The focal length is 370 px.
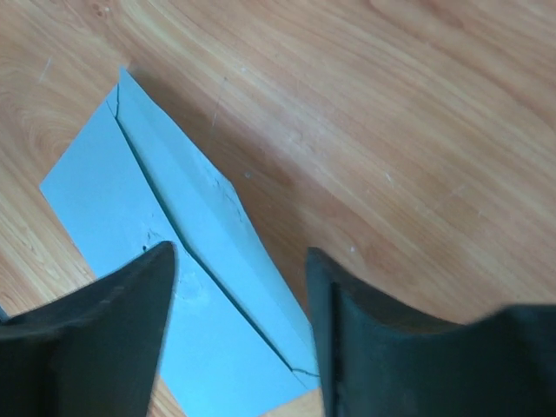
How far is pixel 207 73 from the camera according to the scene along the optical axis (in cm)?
20.8

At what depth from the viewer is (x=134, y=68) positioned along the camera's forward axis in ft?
0.737

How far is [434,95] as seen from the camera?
169 mm

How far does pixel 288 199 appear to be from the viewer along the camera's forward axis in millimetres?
202

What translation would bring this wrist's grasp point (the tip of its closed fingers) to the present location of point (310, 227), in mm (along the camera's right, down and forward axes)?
(33, -7, 52)

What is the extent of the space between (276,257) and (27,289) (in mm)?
233

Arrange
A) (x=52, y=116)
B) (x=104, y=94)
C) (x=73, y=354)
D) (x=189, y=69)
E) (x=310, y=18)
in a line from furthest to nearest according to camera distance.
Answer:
1. (x=52, y=116)
2. (x=104, y=94)
3. (x=189, y=69)
4. (x=310, y=18)
5. (x=73, y=354)

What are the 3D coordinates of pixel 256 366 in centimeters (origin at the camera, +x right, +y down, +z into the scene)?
(-1.3, 9.5, 22.4)

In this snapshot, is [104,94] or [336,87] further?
[104,94]

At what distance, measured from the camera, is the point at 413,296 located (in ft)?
0.613

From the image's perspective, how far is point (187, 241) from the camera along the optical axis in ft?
0.750

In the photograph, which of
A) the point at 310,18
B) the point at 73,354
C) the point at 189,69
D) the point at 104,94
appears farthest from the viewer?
the point at 104,94

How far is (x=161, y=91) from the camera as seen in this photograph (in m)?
0.220

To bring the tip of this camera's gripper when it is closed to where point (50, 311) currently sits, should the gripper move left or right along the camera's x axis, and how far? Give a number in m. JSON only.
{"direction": "left", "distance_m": 0.034}

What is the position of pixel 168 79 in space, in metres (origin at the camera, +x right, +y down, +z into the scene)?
(-0.065, -0.077, 0.217)

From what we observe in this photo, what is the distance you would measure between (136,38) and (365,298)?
210mm

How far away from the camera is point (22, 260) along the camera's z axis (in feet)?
0.973

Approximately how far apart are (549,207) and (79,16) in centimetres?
28.3

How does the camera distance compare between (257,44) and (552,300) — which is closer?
(552,300)

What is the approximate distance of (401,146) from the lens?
178mm

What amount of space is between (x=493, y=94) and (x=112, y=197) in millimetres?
222

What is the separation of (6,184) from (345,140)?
0.275 metres

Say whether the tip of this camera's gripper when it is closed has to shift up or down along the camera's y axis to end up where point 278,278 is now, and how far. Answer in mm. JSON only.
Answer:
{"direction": "down", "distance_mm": 22}

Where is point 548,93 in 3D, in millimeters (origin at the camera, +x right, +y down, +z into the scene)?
(108, -46, 155)

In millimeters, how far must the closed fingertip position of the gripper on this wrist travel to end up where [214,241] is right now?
77

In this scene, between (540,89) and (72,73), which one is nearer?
(540,89)

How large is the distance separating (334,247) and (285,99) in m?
0.081
